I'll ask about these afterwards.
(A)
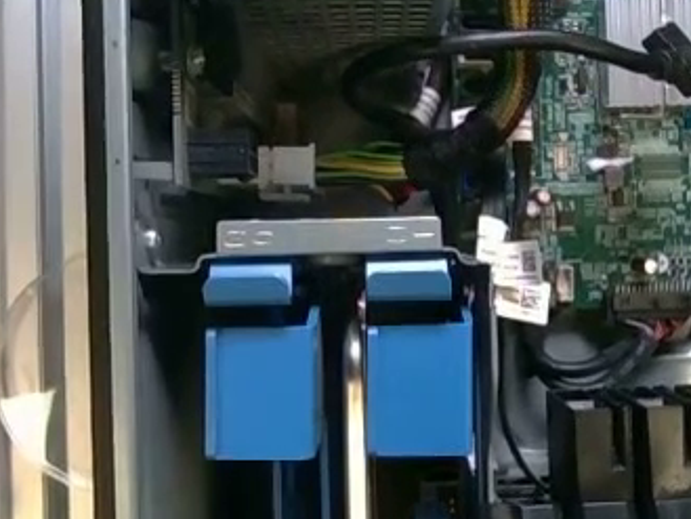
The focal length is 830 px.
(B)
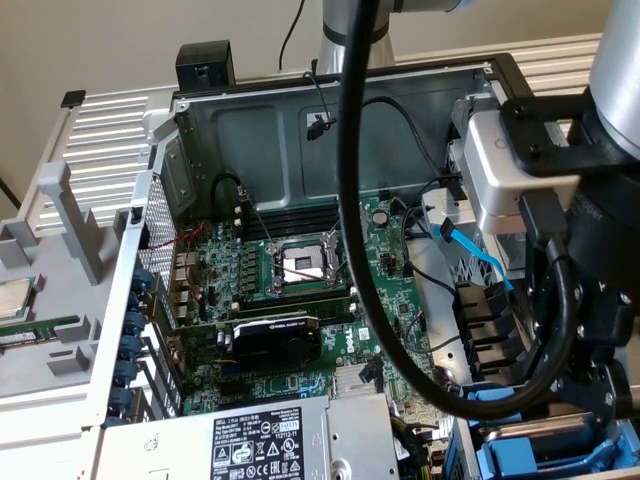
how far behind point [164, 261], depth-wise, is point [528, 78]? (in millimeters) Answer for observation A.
53
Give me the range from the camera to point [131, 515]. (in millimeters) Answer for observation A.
155
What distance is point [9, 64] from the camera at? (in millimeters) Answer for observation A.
332
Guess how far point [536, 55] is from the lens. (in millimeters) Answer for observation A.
224
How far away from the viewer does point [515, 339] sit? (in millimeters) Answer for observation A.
310
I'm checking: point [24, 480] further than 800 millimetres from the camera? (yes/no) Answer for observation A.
No.
